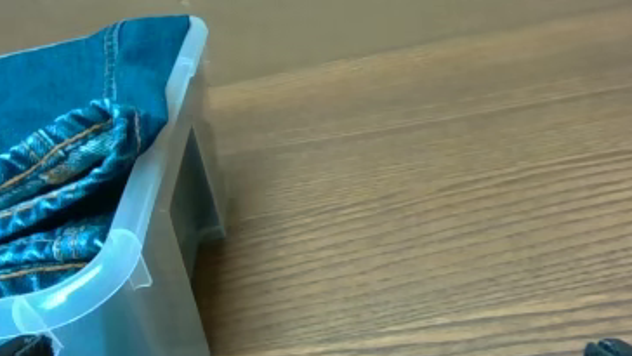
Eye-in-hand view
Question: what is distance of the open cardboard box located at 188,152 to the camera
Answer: No open cardboard box in this image.

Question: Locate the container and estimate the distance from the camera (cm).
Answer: 141,283, 20.1 centimetres

